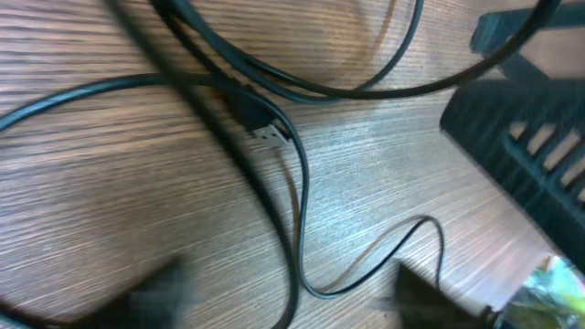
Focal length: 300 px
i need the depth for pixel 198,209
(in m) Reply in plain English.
The range from the camera to pixel 198,209 is 0.127 m.
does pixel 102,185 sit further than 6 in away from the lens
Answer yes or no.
no
